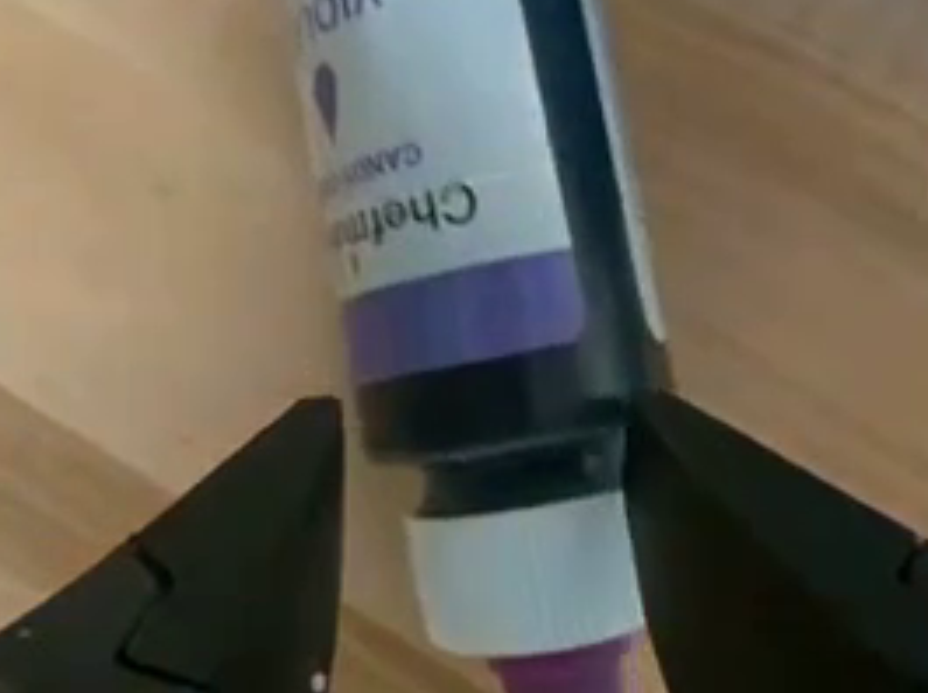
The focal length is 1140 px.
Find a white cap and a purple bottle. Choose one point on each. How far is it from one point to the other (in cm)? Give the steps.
White cap: pixel (527, 582), depth ~ 11.3 cm
Purple bottle: pixel (464, 131), depth ~ 11.3 cm
Difference in the image plane ~ 4.5 cm
Depth difference = 11.3 - 11.3 = 0.0 cm
Straight-line distance = sqrt(difference in the image plane**2 + depth difference**2) = sqrt(4.5**2 + 0.0**2) = 4.5 cm
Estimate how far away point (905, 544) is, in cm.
7.5
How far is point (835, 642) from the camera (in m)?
0.068
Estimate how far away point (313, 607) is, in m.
0.084
